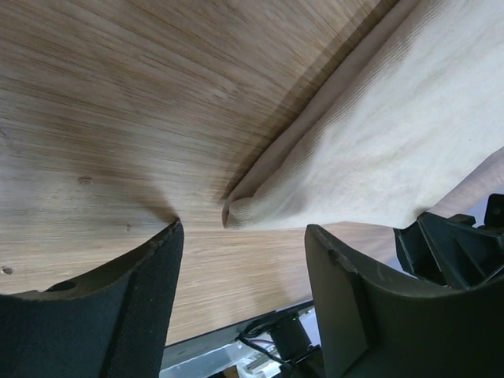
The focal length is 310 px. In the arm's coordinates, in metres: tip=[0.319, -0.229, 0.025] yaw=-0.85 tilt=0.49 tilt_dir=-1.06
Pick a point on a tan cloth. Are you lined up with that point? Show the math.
Tan cloth: at (405, 120)
Where the gripper would land: (245, 228)
Error right in the picture ≈ 0.087 m
Error up in the picture ≈ 0.031 m
Picture right, in the arm's axes = (cos(yaw), sin(yaw)) = (cos(-0.85), sin(-0.85)) = (0.660, -0.751)
Picture up, in the arm's axes = (-sin(yaw), cos(yaw)) = (0.751, 0.660)
Move = error right * picture right + error up * picture up = 0.087 * (0.660, -0.751) + 0.031 * (0.751, 0.660) = (0.081, -0.045) m
New position = tip + move = (0.319, -0.229) + (0.081, -0.045) = (0.400, -0.274) m
Distance to move = sqrt(0.081^2 + (-0.045)^2) = 0.093 m
Lined up (within 0.02 m)? 0.093 >= 0.02, so no
